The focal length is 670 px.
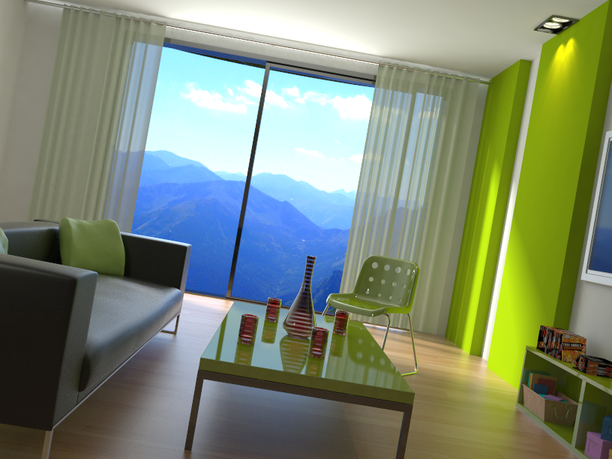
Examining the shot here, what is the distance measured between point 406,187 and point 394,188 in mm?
121

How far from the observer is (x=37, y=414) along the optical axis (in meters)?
2.03

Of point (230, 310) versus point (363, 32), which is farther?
point (363, 32)

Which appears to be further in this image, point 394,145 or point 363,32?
point 394,145

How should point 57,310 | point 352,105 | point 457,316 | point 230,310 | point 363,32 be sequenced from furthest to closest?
1. point 352,105
2. point 457,316
3. point 363,32
4. point 230,310
5. point 57,310

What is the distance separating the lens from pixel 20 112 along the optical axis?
6578 millimetres

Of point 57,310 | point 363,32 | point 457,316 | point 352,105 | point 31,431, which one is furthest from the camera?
point 352,105

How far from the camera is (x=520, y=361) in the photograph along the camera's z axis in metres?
4.68

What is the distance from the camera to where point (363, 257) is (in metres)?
6.57

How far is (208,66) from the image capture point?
12.6 meters

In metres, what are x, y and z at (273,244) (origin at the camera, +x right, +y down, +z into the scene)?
(-0.63, 0.28, 12.89)

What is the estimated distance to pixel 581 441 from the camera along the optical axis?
3341mm

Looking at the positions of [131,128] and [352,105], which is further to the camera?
[352,105]

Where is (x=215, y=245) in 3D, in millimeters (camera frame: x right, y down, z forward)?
(-1737, 309, 12785)

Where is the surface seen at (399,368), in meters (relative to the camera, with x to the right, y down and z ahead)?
(0.66, 0.98, 4.69)

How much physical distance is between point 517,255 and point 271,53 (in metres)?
3.19

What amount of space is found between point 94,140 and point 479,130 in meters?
3.83

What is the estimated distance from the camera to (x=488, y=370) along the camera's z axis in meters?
5.22

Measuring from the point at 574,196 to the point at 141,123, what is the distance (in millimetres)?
4091

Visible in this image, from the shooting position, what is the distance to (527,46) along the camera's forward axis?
214 inches

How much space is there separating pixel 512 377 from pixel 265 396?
221 cm

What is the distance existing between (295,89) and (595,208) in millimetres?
9330

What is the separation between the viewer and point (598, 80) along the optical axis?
4240mm
